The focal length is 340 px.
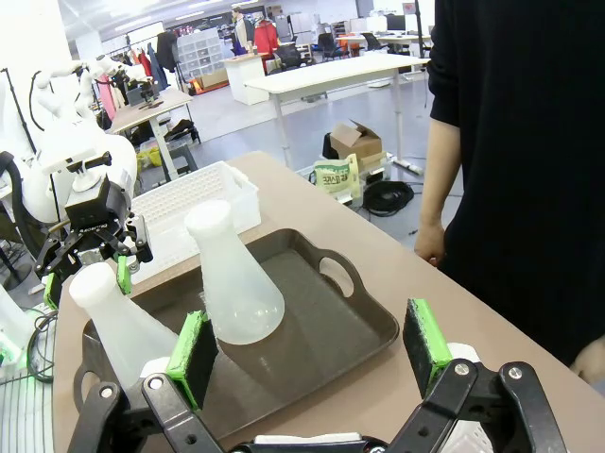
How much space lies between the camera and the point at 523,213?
1.239 feet

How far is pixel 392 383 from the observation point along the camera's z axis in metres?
0.344

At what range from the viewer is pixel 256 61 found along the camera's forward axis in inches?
198.23

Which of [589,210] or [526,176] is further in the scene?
[526,176]

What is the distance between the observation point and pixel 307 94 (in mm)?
1813

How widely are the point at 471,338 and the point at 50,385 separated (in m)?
0.796

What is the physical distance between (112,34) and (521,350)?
7.126 metres

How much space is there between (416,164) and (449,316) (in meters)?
2.447

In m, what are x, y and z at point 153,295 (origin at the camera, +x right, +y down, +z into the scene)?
(-0.232, 0.093, 0.492)

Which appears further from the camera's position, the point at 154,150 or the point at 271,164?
the point at 154,150

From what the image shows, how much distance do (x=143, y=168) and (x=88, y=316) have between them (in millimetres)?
3565

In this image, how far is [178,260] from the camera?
58.3 centimetres

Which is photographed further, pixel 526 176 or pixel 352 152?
pixel 352 152

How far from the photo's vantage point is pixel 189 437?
0.071 m

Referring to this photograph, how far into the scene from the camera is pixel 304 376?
0.370 meters

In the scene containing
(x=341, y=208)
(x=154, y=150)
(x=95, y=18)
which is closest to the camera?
(x=341, y=208)

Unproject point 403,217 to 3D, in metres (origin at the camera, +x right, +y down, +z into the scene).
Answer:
(0.615, -0.112, 2.061)

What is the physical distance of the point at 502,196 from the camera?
396 mm

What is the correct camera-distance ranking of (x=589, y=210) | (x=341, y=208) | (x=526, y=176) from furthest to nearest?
(x=341, y=208)
(x=526, y=176)
(x=589, y=210)

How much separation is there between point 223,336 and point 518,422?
0.383m

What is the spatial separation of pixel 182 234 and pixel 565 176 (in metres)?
0.568

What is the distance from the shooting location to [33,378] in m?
0.554

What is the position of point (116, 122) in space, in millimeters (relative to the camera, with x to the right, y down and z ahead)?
(-1386, -844, 2194)
